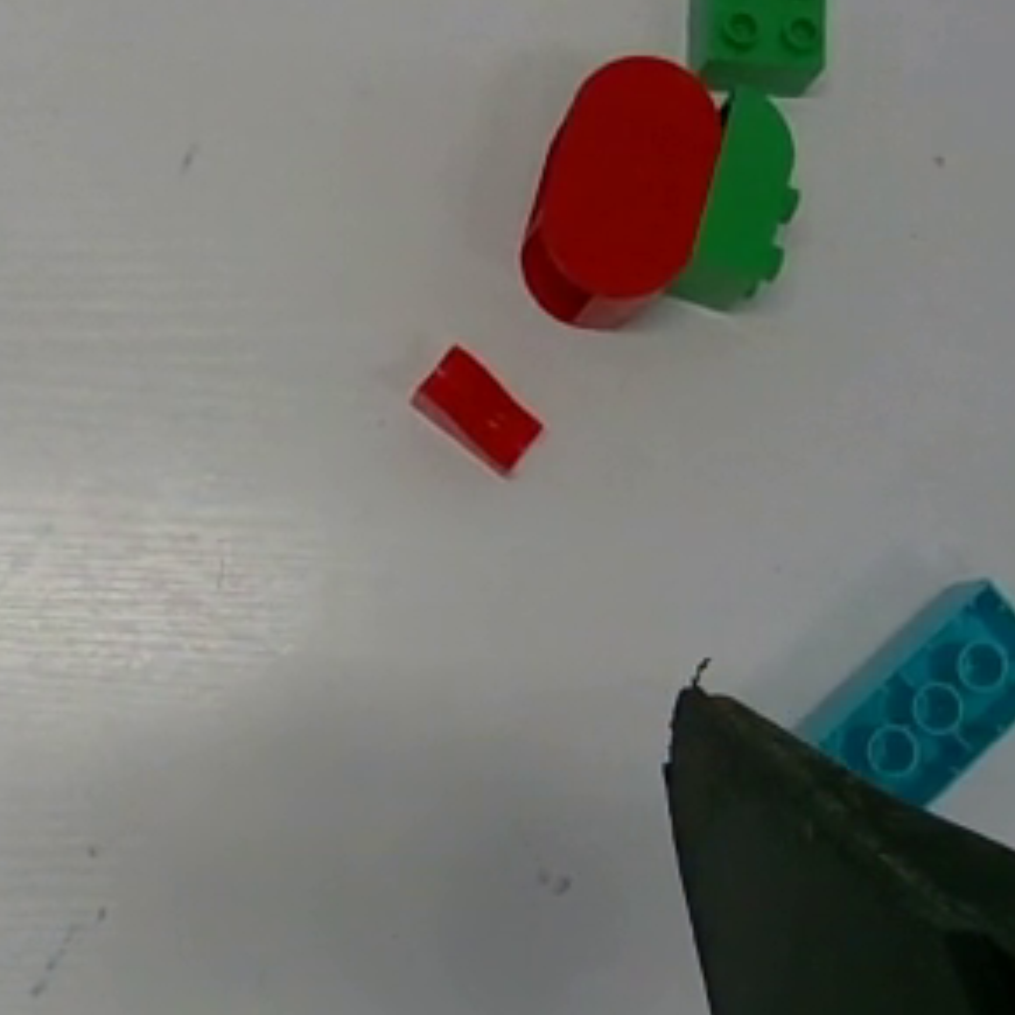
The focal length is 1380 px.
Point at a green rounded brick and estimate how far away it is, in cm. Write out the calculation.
Pixel: (750, 201)
Edges: (716, 310), (776, 105)
Span in the image = sqrt((776 - 716)^2 + (310 - 105)^2) = 214 px
Physical span ≈ 5.2 cm
Distance = focal length * physical span / span in the image = 1380 * 5.2 / 214 = 33.5 cm
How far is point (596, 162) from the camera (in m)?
0.339
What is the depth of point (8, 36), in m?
0.365
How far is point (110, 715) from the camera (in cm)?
35.1
